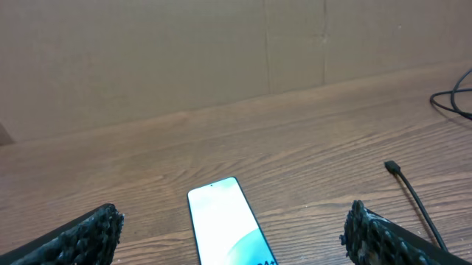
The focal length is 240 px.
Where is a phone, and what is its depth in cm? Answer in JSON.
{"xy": [224, 225], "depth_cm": 28.6}
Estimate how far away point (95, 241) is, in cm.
8.3
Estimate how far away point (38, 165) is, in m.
0.50
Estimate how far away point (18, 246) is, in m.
0.32
